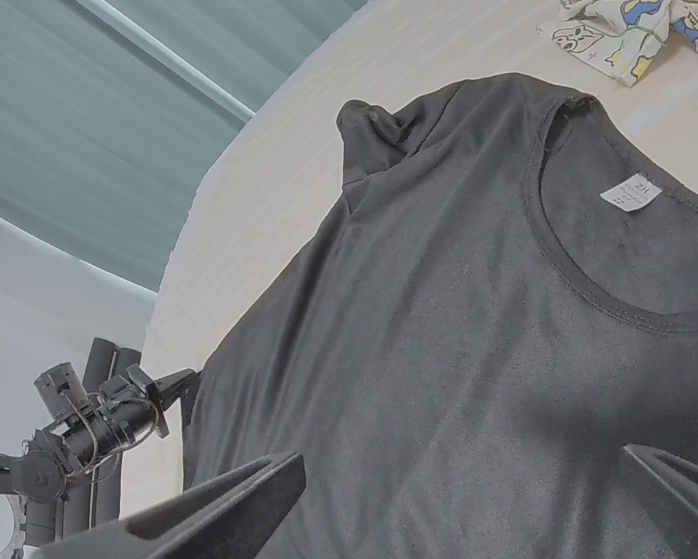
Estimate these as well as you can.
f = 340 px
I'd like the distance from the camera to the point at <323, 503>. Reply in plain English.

Along the camera's viewing axis, the point at <323, 503> is 0.225 meters out.

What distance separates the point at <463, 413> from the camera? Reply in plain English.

Measured from the camera, the point at <463, 413> is 0.173 meters away.

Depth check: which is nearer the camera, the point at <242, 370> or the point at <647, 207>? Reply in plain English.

Of the point at <242, 370> and the point at <647, 207>, nearest the camera position is the point at <647, 207>.

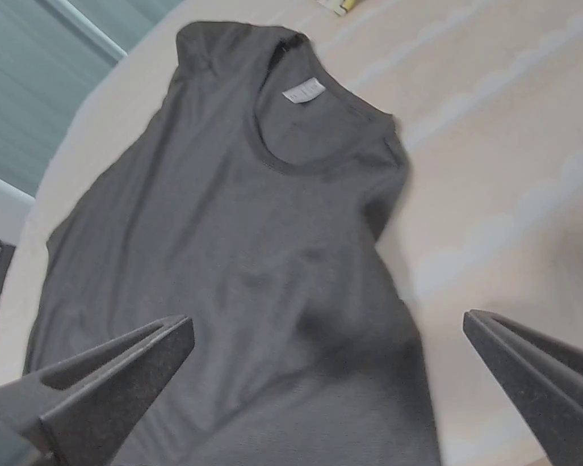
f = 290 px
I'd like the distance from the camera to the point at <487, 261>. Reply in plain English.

Along the camera's viewing axis, the point at <487, 261> is 0.117 meters out.

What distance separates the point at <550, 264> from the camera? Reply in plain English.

Measured from the camera, the point at <550, 264> is 0.099 meters away.

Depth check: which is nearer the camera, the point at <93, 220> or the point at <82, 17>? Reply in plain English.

Of the point at <93, 220> and the point at <82, 17>, nearest the camera position is the point at <93, 220>.

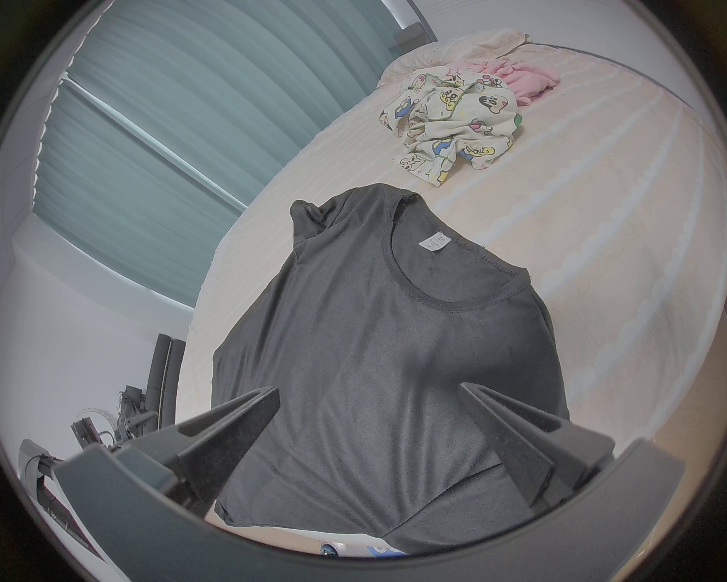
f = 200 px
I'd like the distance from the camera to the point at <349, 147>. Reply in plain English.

Along the camera's viewing axis, the point at <349, 147> is 0.503 meters out.

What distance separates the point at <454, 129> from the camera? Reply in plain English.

Measured from the camera, the point at <454, 129> is 0.213 meters away.

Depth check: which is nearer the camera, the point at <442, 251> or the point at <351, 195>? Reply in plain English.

Of the point at <442, 251> and the point at <351, 195>, nearest the camera position is the point at <442, 251>.

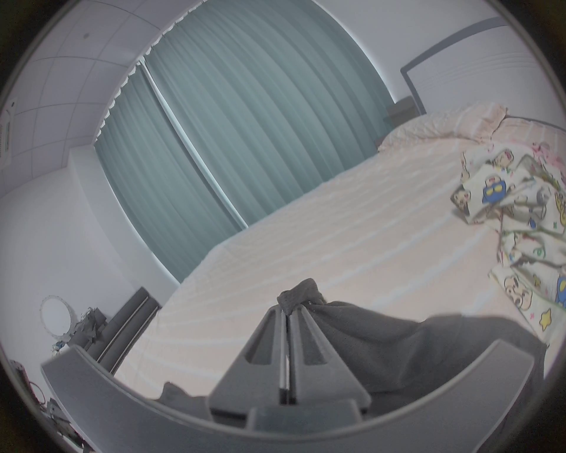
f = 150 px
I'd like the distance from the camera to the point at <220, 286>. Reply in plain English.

Along the camera's viewing axis, the point at <220, 286> is 0.527 meters out.

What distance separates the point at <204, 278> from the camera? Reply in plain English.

Measured from the camera, the point at <204, 278> is 0.709 meters away.

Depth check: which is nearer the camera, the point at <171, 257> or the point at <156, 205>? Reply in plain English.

Of the point at <171, 257> and the point at <156, 205>, nearest the camera position is the point at <156, 205>.

